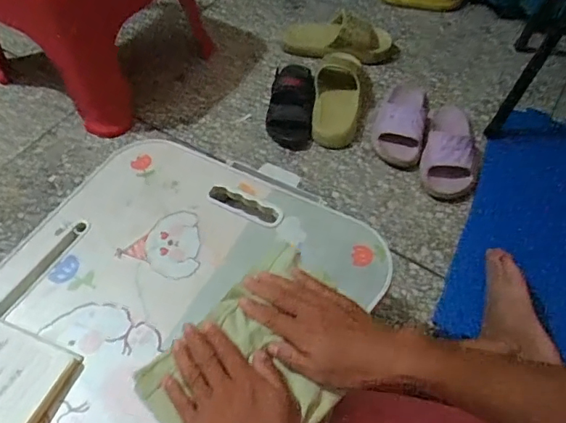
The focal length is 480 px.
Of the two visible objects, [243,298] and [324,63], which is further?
[324,63]

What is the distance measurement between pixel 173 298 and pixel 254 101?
0.59 m

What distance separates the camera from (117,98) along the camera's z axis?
0.95m

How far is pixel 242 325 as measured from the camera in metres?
0.48

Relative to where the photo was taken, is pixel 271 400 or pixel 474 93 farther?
pixel 474 93

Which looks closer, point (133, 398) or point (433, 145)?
point (133, 398)

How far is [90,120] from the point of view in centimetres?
94.8

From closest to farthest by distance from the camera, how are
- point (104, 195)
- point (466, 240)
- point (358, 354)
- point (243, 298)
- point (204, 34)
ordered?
1. point (358, 354)
2. point (243, 298)
3. point (104, 195)
4. point (466, 240)
5. point (204, 34)

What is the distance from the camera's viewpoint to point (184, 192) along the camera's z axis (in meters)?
0.59

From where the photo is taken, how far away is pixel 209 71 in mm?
1002

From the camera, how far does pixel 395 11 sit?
1067 millimetres

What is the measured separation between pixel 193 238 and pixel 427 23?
0.79 meters

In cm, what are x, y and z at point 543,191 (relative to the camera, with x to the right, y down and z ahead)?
(42.5, -3.3, 77.8)

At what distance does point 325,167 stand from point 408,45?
353 millimetres

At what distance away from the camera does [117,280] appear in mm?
526

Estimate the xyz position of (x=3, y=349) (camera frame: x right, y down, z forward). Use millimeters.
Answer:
(-271, 134, 462)

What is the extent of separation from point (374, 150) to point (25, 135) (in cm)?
69.1

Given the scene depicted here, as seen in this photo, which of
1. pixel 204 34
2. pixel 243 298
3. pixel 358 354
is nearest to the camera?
pixel 358 354

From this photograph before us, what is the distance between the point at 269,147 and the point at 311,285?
47.1 cm

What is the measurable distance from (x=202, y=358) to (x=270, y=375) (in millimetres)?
68

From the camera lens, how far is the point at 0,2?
0.82 meters

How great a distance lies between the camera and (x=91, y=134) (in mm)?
957

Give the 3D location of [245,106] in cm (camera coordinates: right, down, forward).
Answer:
(-7.8, -21.8, 99.4)
